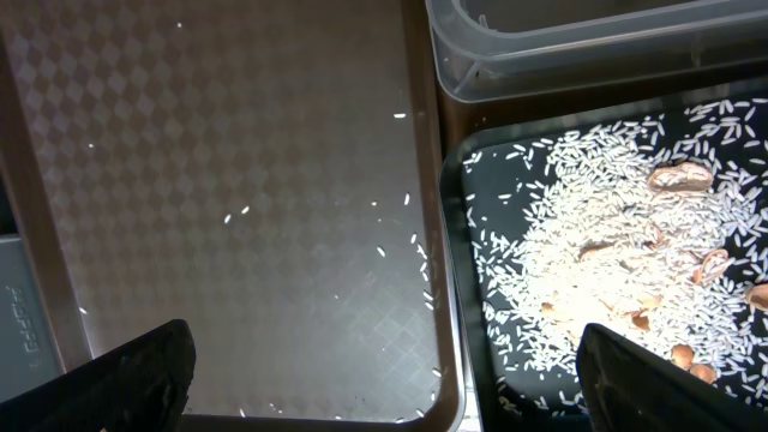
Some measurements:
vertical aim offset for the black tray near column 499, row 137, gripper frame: 2.3 centimeters up.
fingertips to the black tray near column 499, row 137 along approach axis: 13.3 centimeters.
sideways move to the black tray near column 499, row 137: 6.3 centimeters right.
